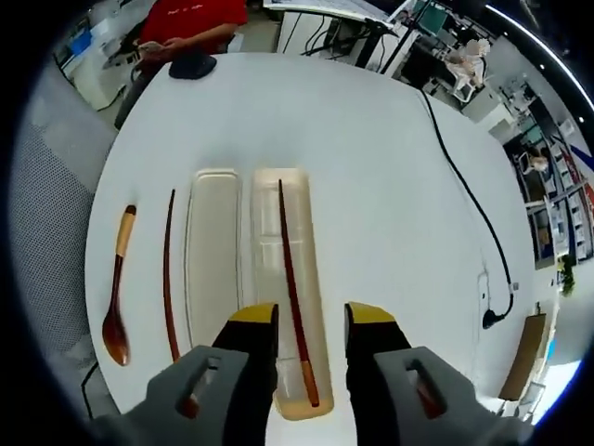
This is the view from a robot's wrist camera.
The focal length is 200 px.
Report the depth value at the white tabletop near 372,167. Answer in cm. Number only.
23.4
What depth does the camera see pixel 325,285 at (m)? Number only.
0.176
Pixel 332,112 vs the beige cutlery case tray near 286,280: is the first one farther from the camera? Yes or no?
yes
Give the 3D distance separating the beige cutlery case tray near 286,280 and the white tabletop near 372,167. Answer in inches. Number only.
6.7
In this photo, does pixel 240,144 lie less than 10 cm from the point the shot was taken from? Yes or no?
no
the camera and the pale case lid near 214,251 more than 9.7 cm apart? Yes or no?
yes
